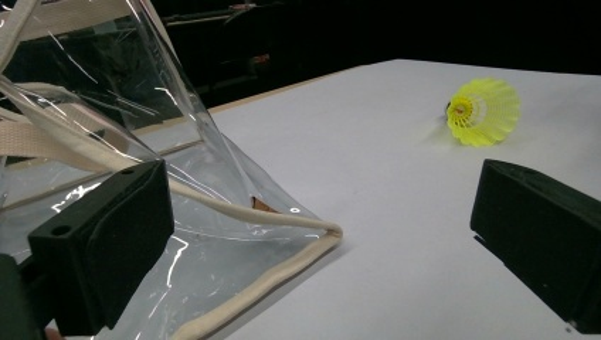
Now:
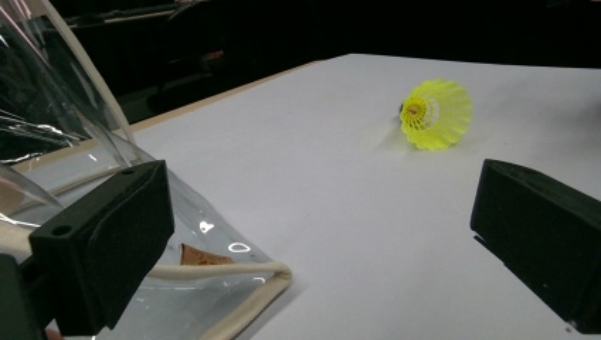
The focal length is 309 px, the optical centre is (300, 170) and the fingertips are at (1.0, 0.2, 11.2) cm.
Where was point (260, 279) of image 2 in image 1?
[314, 236]
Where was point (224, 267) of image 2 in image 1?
[288, 216]
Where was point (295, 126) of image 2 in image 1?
[343, 120]
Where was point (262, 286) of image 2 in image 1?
[317, 241]
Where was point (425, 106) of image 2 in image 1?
[472, 106]
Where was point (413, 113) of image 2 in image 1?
[459, 112]
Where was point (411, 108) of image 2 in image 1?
[458, 107]
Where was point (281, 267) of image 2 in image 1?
[334, 225]
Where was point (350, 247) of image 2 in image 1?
[395, 220]
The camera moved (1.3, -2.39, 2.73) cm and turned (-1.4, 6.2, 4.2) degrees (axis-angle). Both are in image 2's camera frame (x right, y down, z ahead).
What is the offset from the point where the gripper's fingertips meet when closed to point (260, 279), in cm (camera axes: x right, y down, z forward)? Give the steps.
Match in image 1: (314, 236)
Lens distortion: small
Corrected for the turn = (314, 236) rotated by (1.4, -6.2, -4.2) degrees = (285, 228)
Disparity in y = 228 − 279 = -51 px
Pixels from centre = 228 − 170 = 58 px
Depth = (focal length × move down − pixels from centre × move ahead) / disparity = (309 × (-2.39) − 58 × 2.73) / (-51) = (-738.51 − 158.34) / (-51) = -896.85 / (-51) = 17.6 cm
Right of the camera = (x − centre x) × depth / focal length = (260 − 300) × 17.6 / 309 = -2.3 cm
Down from the camera = (y − centre y) × depth / focal length = (279 − 170) × 17.6 / 309 = 6.2 cm
From the fingertips = (right, down, depth) − fingertips = (-2.3, 6.2, 17.6) − (1.0, 0.2, 11.2) = (-3.3, 6.0, 6.4) cm
Would the fingertips close on that exact spot? no
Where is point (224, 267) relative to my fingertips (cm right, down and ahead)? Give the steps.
Match in image 1: (288, 216)
Lens distortion: small
Corrected for the turn = (288, 216) rotated by (1.4, -6.2, -4.2) degrees = (258, 211)
Disparity in y = 211 − 267 = -56 px
Pixels from centre = 211 − 170 = 41 px
Depth = (focal length × move down − pixels from centre × move ahead) / disparity = (309 × (-2.39) − 41 × 2.73) / (-56) = (-738.51 − 111.93) / (-56) = -850.44 / (-56) = 15.2 cm
Right of the camera = (x − centre x) × depth / focal length = (224 − 300) × 15.2 / 309 = -3.7 cm
Down from the camera = (y − centre y) × depth / focal length = (267 − 170) × 15.2 / 309 = 4.8 cm
From the fingertips = (right, down, depth) − fingertips = (-3.7, 4.8, 15.2) − (1.0, 0.2, 11.2) = (-4.7, 4.6, 4.0) cm
Would the fingertips close on that exact spot? no
